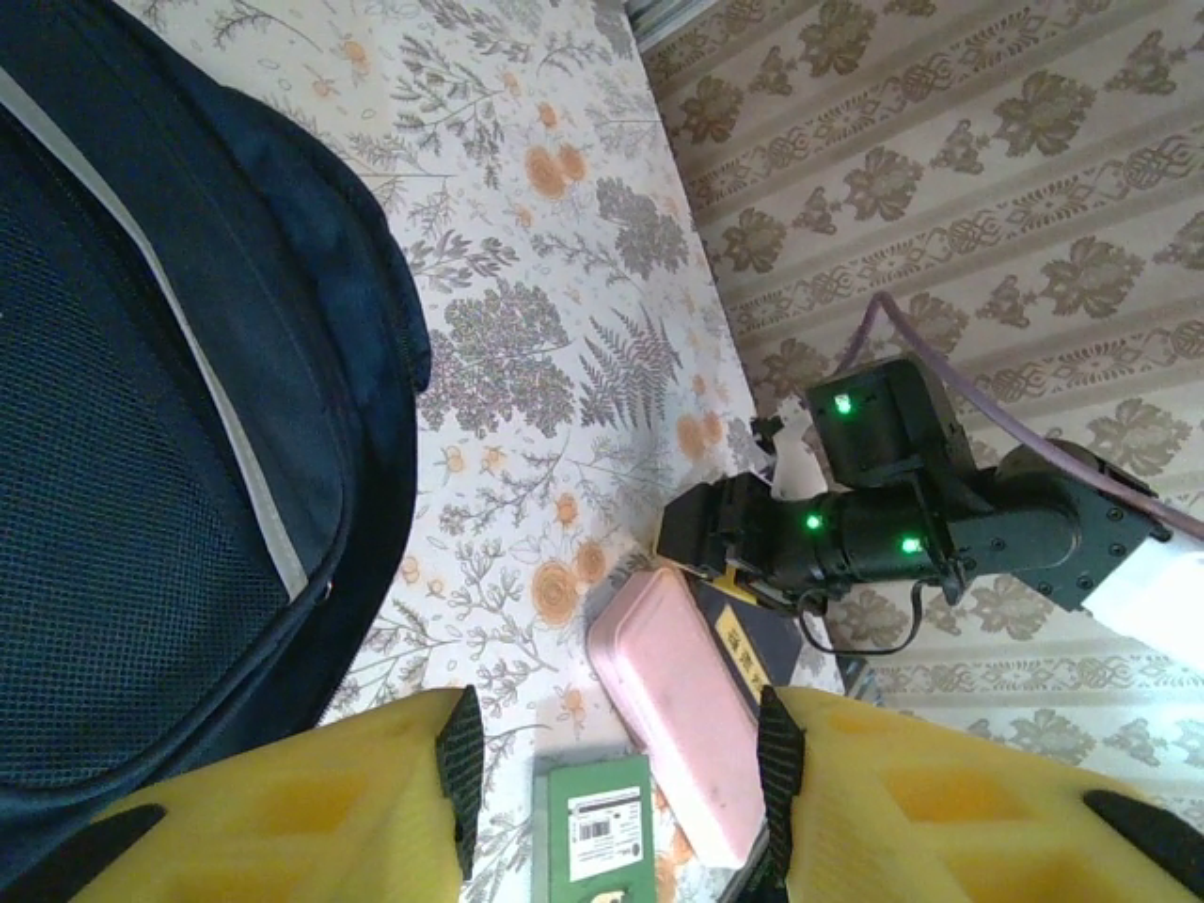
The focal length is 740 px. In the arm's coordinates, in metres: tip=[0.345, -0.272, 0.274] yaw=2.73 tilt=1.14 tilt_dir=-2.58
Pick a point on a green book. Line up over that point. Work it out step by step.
Green book: at (599, 824)
Where the gripper would land: (121, 746)
Offset right in the picture ≈ 0.274 m
Offset up in the picture ≈ -0.038 m
Picture right, in the arm's axes = (cos(yaw), sin(yaw)) = (cos(2.73), sin(2.73)) = (-0.916, 0.400)
Picture up, in the arm's axes = (-sin(yaw), cos(yaw)) = (-0.400, -0.916)
Move = offset right × picture right + offset up × picture up = 0.274 × (-0.916, 0.400) + (-0.038) × (-0.400, -0.916) = (-0.236, 0.144) m
Goal = tip + move = (0.345, -0.272) + (-0.236, 0.144) = (0.109, -0.128) m
Distance to move = √((-0.236)² + 0.144²) = 0.276 m
Lined up before the move (within 0.02 m)? 0.276 ≥ 0.02, so no
